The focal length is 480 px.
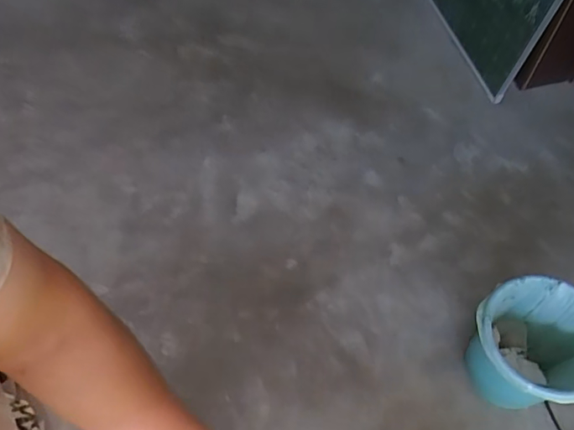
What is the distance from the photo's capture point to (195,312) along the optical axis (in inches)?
53.78

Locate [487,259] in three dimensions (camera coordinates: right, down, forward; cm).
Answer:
(58.5, 13.0, 138.8)

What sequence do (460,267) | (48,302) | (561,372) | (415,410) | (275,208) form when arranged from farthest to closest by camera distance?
(275,208), (460,267), (415,410), (561,372), (48,302)

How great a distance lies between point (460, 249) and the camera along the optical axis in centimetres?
142.3

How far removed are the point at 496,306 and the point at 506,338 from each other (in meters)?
0.181

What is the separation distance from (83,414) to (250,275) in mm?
1031

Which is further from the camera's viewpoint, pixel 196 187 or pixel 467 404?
pixel 196 187

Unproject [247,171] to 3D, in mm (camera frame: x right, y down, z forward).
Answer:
(-136, -149, 1659)

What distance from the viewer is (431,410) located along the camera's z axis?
3.902ft

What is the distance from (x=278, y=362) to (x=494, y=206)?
844 mm

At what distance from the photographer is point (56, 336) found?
0.352 meters

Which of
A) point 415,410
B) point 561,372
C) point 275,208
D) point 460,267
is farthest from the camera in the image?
point 275,208

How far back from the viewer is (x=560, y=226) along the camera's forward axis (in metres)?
1.466

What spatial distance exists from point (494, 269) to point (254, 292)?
69.1cm

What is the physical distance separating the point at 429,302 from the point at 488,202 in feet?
1.357

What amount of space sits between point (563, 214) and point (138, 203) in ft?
4.392

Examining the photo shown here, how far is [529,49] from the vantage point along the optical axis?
60.09 inches

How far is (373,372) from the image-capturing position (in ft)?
4.091

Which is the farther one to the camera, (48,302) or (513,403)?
(513,403)

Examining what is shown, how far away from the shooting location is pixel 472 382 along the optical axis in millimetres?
1194

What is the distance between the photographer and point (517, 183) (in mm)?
1536

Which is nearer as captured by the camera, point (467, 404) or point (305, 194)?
point (467, 404)

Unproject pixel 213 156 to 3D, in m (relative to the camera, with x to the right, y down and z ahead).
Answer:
(-0.256, -0.205, 1.698)
